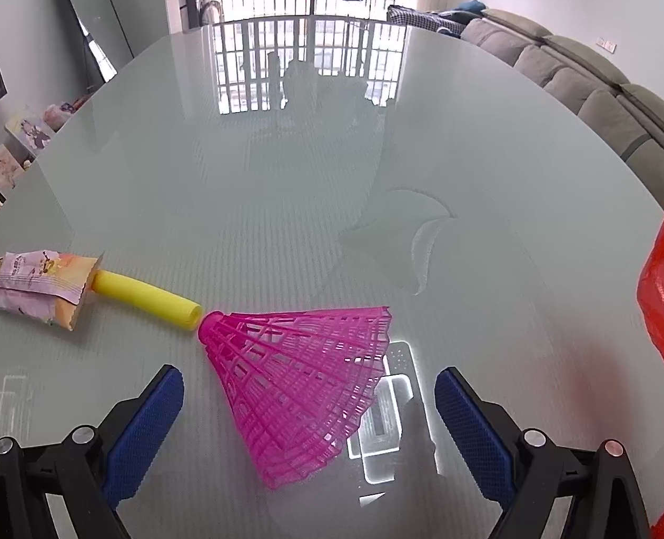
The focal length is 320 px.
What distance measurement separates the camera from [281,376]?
10.9 centimetres

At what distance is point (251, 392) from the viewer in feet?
0.35

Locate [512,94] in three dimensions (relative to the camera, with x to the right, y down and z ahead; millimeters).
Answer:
(297, -284, 409)

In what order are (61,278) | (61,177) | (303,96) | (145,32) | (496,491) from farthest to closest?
(145,32) > (303,96) > (61,177) > (61,278) > (496,491)

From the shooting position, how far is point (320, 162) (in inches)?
8.58

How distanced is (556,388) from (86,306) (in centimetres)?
24.7

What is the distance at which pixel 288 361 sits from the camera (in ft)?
0.37

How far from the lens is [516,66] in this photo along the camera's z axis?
64.87 inches

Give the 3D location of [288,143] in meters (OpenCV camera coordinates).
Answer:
(-0.032, -0.096, 0.231)

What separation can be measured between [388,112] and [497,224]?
159 mm

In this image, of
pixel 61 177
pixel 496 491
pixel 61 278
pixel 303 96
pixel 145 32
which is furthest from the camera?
pixel 145 32

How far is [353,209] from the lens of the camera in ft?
0.62

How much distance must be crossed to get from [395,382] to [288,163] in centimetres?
15.8

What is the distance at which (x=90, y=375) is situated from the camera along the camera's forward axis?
0.11 meters

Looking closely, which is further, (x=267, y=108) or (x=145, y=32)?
(x=145, y=32)

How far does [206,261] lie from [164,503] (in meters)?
0.12

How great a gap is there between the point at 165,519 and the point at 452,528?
111 millimetres

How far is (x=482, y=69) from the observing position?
1.575ft

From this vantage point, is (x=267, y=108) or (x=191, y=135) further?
(x=267, y=108)

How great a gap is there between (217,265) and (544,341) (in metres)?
0.18

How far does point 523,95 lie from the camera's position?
42.2 cm

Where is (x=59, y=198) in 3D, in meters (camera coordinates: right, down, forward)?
(-0.212, -0.058, 0.182)

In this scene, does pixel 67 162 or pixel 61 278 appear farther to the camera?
pixel 67 162
